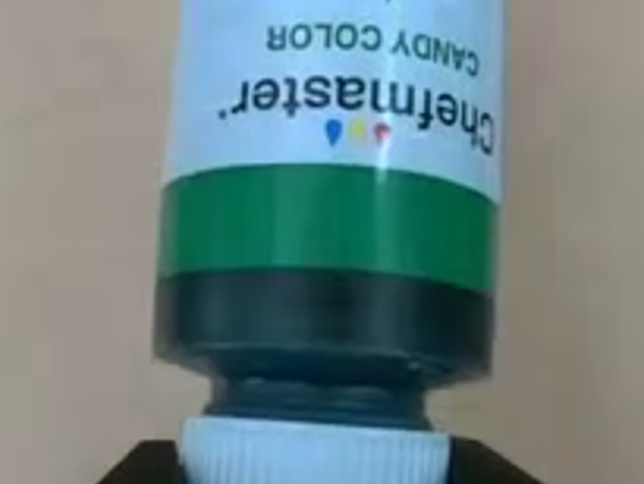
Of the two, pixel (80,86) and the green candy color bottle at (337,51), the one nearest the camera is the green candy color bottle at (337,51).
